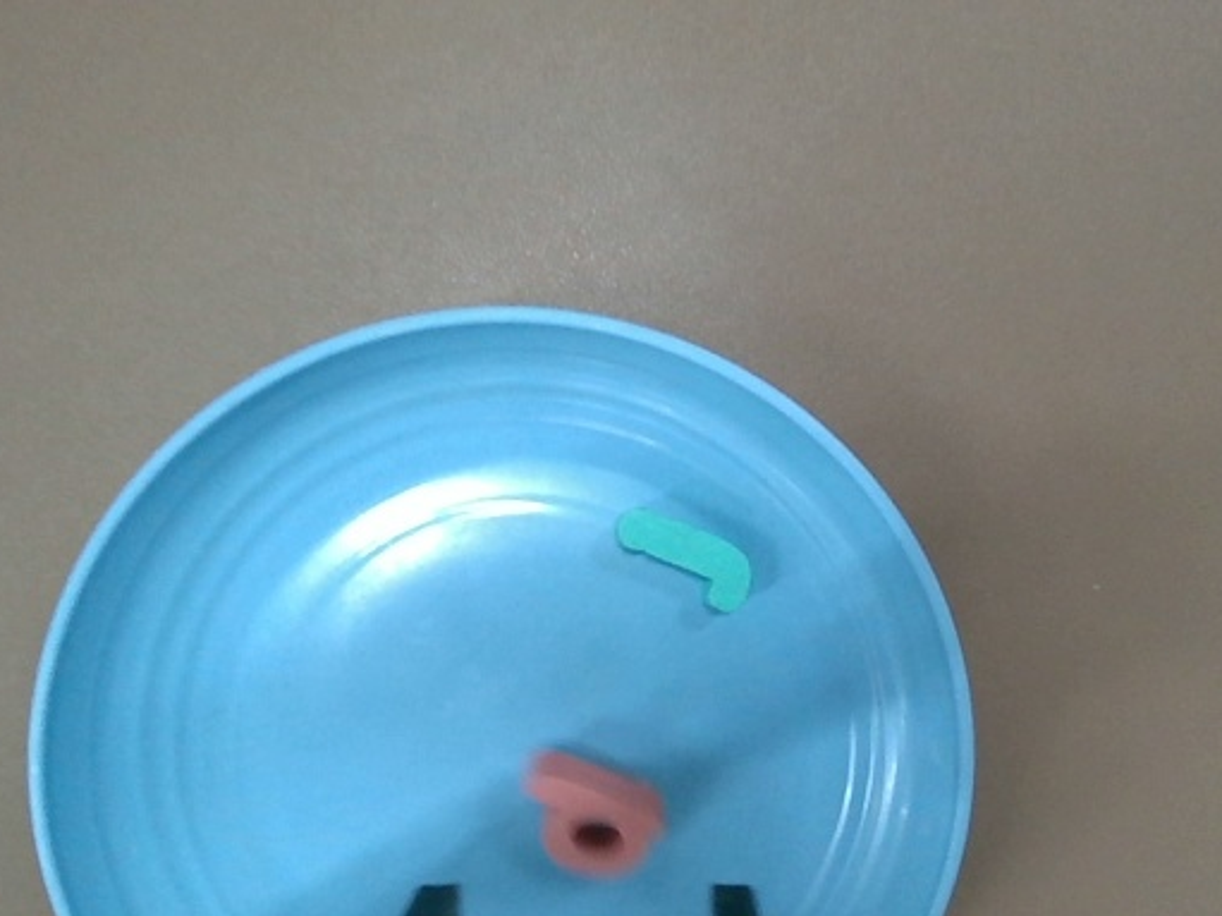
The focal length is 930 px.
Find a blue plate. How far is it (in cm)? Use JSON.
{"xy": [364, 591], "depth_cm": 20.8}
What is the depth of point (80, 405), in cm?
20.5
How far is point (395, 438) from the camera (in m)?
0.202
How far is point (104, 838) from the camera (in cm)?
19.7
